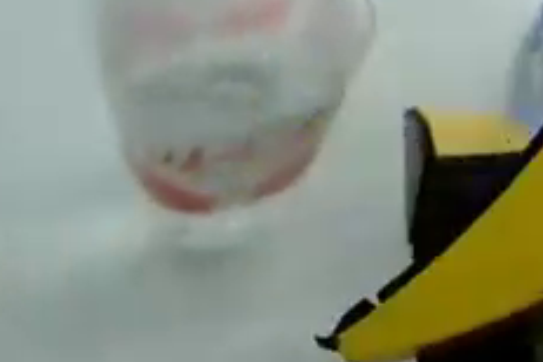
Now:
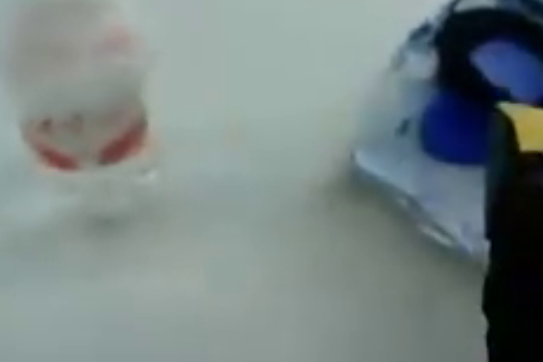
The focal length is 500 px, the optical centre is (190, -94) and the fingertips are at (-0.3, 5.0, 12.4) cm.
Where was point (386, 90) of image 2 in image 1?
[529, 75]
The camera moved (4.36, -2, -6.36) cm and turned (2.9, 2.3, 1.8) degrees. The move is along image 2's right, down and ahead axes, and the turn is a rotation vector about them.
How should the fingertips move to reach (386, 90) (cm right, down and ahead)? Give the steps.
In image 1: (529, 75)
Lens distortion: too large to triangulate
Depth by eye ~ 26.5 cm
Right of the camera ~ 11.6 cm
Down from the camera ~ 10.8 cm
Offset = (right, down, depth) - fingertips = (11.6, 10.8, 26.5) - (-0.3, 5.0, 12.4) = (11.9, 5.8, 14.1) cm
Between the fingers? no
